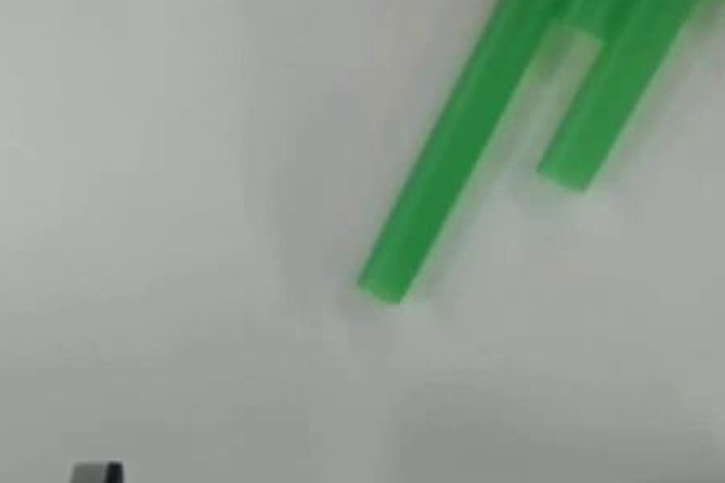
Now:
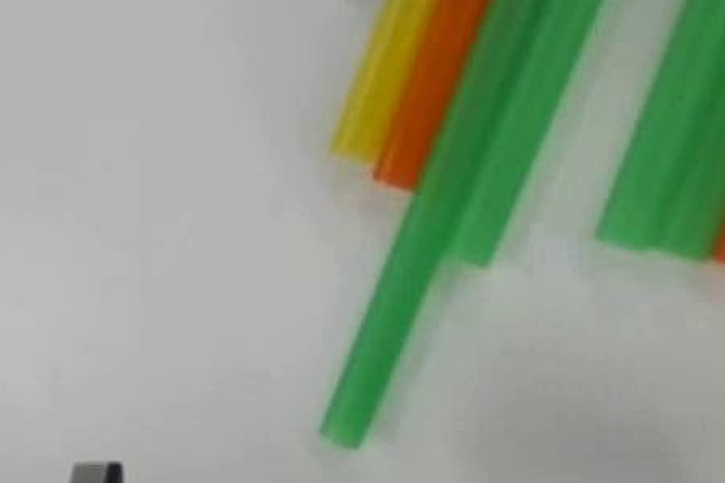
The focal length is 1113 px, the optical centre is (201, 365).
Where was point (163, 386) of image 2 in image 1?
[198, 146]
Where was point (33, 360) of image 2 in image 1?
[44, 107]
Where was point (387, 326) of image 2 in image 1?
[478, 86]
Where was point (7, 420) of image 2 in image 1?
[7, 176]
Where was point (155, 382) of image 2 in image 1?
[188, 141]
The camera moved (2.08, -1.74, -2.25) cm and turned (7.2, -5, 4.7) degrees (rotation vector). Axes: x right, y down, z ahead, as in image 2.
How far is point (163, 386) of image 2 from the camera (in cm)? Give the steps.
Match in image 1: (198, 146)
Lens distortion: small
With the camera's turn undone = (198, 146) rotated by (-7.2, 5, -4.7) degrees = (283, 285)
Shift in x = 283 − 163 = 120 px
Pixels from centre = 283 − 201 = 82 px
Depth = (focal length × move right − pixels from centre × move ahead) ÷ shift = (1113 × 2.08 − 82 × (-2.25)) ÷ 120 = (2315.04 − (-184.5)) ÷ 120 = 2499.54 ÷ 120 = 20.8 cm
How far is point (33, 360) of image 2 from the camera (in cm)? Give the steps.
Match in image 1: (44, 107)
Lens distortion: small
With the camera's turn undone = (44, 107) rotated by (-7.2, 5, -4.7) degrees = (130, 262)
Shift in y = 262 − 360 = -98 px
Pixels from centre = 262 − 365 = -103 px
Depth = (focal length × move down − pixels from centre × move ahead) ÷ shift = (1113 × (-1.74) − (-103) × (-2.25)) ÷ (-98) = (-1936.62 − 231.75) ÷ (-98) = -2168.37 ÷ (-98) = 22.1 cm
